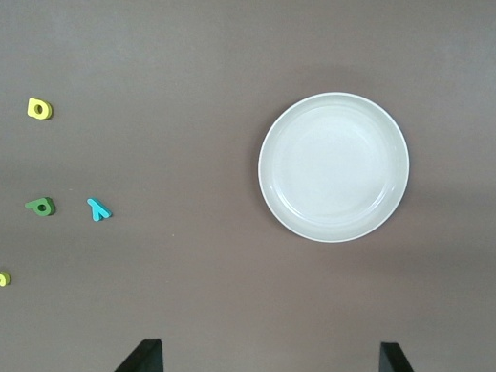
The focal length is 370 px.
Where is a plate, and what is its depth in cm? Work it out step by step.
Position in the image: (333, 162)
Opposite edges: (258, 167), (408, 167)
Span in the image = 408 - 258 = 150 px
Physical span ≈ 19.7 cm
Distance = focal length · physical span / span in the image = 370 · 19.7 / 150 = 48.6 cm
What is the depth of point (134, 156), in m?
0.498
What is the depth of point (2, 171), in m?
0.500
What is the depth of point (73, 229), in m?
0.525
